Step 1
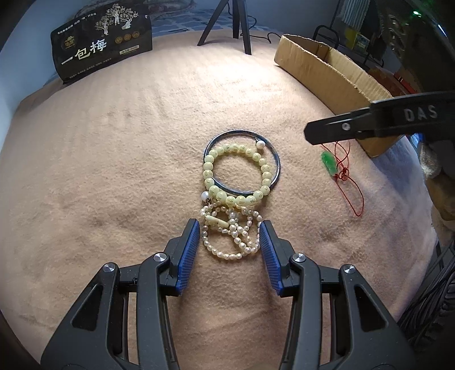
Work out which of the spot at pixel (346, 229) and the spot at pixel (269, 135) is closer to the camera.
the spot at pixel (346, 229)

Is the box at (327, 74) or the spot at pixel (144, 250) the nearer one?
the spot at pixel (144, 250)

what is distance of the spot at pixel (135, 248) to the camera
4.3 inches

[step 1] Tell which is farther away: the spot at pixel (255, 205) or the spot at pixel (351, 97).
the spot at pixel (351, 97)

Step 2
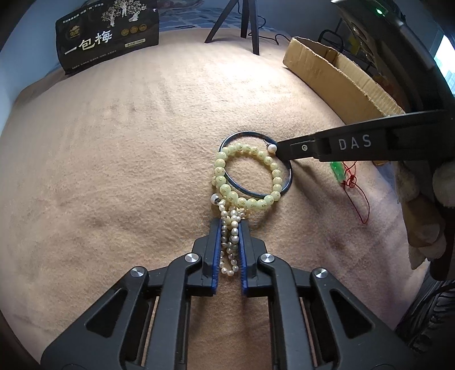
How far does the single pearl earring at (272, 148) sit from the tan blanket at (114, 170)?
5.7 inches

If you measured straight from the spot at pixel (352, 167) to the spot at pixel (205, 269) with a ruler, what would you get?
7.7 inches

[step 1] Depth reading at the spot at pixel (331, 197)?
5.8 inches

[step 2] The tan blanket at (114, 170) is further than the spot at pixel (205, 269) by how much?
2.2 inches

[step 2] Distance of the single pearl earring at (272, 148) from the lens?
6.2 inches

